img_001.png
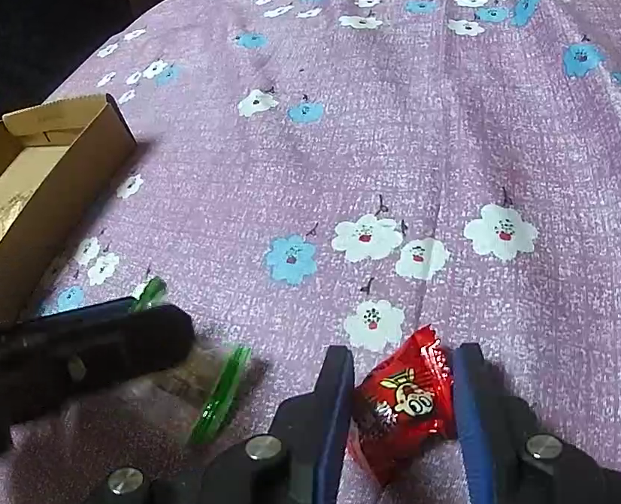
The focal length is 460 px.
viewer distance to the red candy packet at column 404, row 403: 11.2 cm
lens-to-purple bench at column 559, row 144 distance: 15.7 cm
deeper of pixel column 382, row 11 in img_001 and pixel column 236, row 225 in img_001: pixel column 382, row 11 in img_001
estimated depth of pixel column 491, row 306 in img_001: 13.0 cm
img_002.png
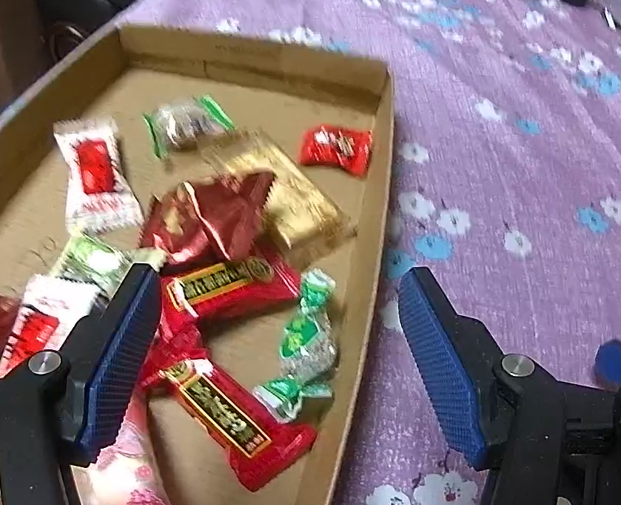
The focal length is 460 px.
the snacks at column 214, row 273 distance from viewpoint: 18.6 cm
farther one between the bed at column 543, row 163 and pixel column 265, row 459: the bed at column 543, row 163
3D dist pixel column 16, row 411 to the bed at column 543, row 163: 31.8 cm
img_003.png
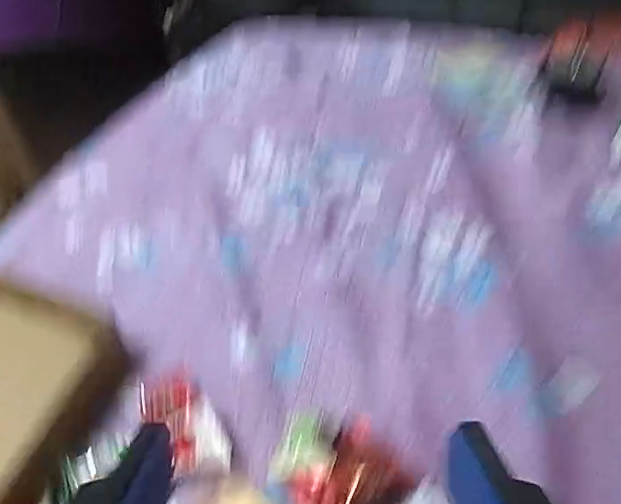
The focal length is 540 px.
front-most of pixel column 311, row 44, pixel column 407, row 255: pixel column 407, row 255
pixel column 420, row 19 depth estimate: 134.7 cm
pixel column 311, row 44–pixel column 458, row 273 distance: 44.0 cm
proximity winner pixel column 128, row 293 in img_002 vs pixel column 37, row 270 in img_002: pixel column 128, row 293 in img_002
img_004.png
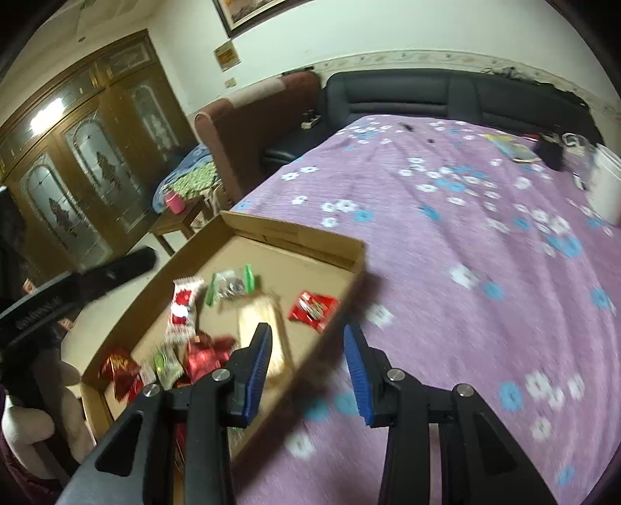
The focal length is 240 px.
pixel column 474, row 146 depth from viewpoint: 31.7 cm
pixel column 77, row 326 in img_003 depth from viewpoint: 36.9 cm
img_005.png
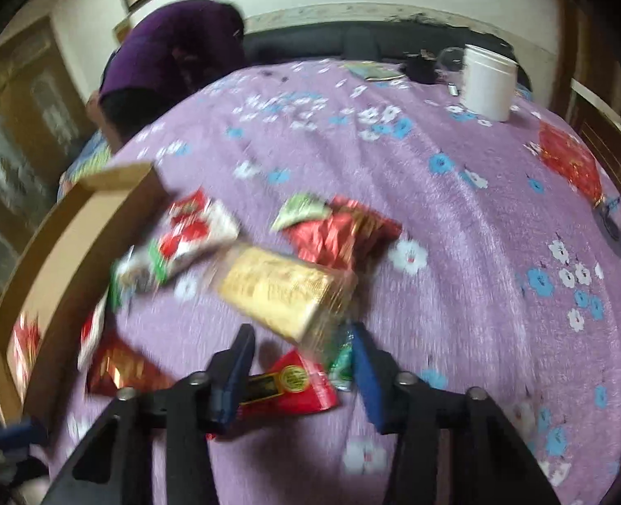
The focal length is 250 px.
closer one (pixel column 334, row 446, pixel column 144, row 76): pixel column 334, row 446
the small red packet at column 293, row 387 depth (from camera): 10.5 cm
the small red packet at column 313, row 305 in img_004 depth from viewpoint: 19.3 cm
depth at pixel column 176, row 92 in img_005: 59.5 cm
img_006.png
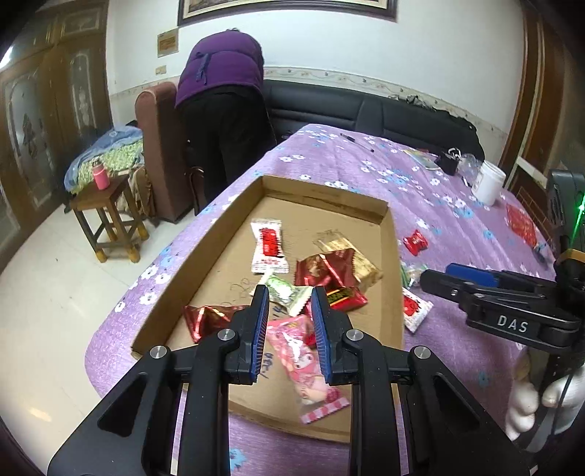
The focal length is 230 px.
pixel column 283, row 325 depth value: 17.8 cm
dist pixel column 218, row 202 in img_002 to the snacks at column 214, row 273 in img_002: 3.1 cm
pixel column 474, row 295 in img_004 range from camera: 16.3 cm
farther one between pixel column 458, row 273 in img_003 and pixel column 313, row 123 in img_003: pixel column 313, row 123 in img_003
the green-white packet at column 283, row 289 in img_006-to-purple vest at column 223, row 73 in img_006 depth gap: 37.9 cm
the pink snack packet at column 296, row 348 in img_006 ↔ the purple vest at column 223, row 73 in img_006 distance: 80.1 cm
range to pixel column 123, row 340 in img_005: 13.4 cm
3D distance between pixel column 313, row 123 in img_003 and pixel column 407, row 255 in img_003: 21.2 cm
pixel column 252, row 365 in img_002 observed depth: 18.5 cm
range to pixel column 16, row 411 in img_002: 6.3 cm
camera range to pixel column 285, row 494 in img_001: 7.2 cm
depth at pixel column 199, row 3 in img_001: 43.5 cm
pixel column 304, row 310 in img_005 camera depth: 10.9 cm
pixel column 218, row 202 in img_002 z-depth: 19.2 cm
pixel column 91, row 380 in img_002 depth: 7.5 cm
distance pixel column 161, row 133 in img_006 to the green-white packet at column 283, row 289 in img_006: 121.0 cm
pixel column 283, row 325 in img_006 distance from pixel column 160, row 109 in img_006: 122.4 cm
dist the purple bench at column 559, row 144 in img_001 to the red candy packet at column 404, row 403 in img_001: 11.7 cm
